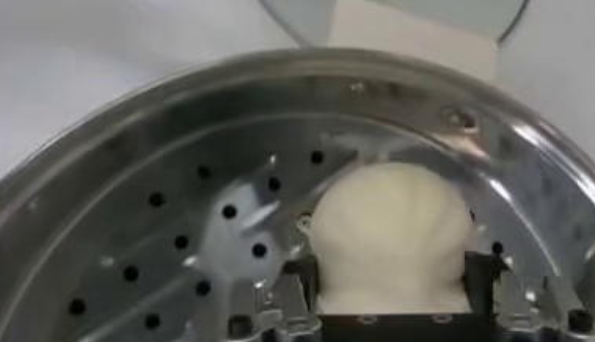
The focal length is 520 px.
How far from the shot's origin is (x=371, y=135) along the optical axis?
0.257 m

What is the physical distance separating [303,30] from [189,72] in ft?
0.847

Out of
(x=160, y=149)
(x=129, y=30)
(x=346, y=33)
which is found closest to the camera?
(x=346, y=33)

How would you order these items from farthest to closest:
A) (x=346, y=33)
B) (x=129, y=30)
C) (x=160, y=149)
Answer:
1. (x=129, y=30)
2. (x=160, y=149)
3. (x=346, y=33)

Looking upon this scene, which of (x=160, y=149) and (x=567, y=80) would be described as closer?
(x=160, y=149)

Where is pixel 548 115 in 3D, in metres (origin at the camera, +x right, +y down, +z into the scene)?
(0.225, -0.050, 0.438)

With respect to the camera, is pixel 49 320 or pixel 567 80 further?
pixel 567 80

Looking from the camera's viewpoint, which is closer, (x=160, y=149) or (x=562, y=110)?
(x=160, y=149)

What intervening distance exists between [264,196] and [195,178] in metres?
0.033

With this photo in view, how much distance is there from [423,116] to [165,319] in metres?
0.146

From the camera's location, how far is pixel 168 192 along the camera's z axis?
0.818ft

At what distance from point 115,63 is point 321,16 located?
0.542ft

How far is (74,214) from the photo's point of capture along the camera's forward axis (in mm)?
239

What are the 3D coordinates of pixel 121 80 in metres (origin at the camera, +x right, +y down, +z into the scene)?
(-0.131, -0.069, 0.409)

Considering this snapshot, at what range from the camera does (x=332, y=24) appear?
0.716ft

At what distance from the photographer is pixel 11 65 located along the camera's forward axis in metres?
0.403

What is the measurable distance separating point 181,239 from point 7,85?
236mm

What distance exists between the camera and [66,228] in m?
0.239

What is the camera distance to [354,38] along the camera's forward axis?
21.7 cm

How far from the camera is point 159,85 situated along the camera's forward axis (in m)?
0.186

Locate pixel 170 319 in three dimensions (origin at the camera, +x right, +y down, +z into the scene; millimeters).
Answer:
(-55, 65, 242)

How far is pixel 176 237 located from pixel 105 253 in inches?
1.18

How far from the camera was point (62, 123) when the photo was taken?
400mm
